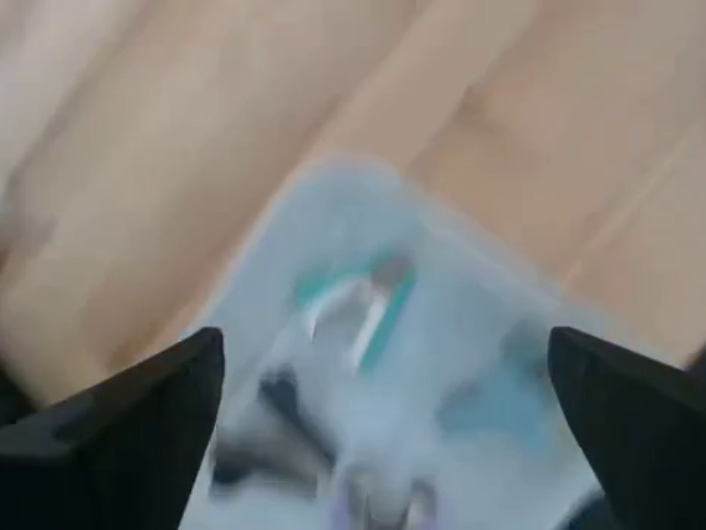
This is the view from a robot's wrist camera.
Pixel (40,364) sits 27 centimeters from the camera.
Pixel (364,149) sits 24 centimeters from the camera.
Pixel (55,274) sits 27 centimeters from the camera.
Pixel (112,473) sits 6 centimeters from the camera.
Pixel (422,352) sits 23 centimeters from the camera.
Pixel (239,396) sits 24 centimeters from the camera.
